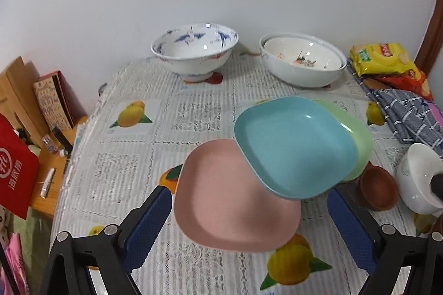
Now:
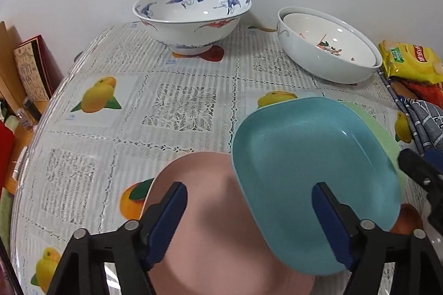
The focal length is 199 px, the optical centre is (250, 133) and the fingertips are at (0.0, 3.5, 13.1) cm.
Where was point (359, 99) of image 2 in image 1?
[332, 97]
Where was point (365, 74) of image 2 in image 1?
[332, 76]
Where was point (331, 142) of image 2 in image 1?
[301, 126]
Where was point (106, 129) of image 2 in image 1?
[143, 136]
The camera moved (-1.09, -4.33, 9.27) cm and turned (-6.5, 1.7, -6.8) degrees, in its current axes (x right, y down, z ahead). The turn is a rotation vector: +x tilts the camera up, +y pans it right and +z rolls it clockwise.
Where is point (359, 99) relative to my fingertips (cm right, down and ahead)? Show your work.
Match in image 1: (332, 97)
Lens distortion: too large to triangulate
Depth by eye ≈ 28.5 cm
Right of the camera ≈ 17.7 cm
Down from the camera ≈ -5.4 cm
From the fingertips = (right, down, depth) − fingertips = (17.7, -5.4, 28.5) − (0.0, 3.5, 13.1) = (17.7, -8.9, 15.4) cm
Between the fingers? no
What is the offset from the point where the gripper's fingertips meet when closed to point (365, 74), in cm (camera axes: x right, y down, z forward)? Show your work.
Match in image 1: (332, 76)
Lens distortion: too large to triangulate
Depth by eye ≈ 25.7 cm
Right of the camera ≈ 17.5 cm
Down from the camera ≈ -8.9 cm
From the fingertips = (right, down, depth) − fingertips = (17.5, -8.9, 25.7) − (0.0, 3.5, 13.1) = (17.5, -12.4, 12.6) cm
Between the fingers? no
